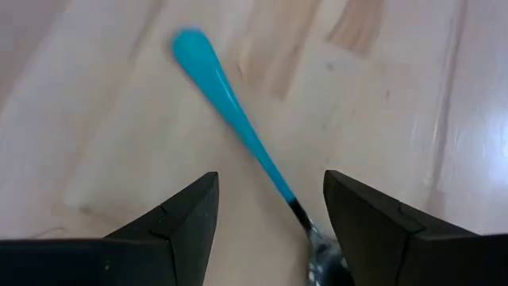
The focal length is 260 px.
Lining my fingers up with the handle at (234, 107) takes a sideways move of 2.1 cm to the left.
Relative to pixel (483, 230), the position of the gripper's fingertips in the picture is higher.
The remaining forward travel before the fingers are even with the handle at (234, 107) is 4.6 cm.
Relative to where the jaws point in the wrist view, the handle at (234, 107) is 2.2 cm up.
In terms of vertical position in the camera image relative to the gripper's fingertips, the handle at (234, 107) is further up.
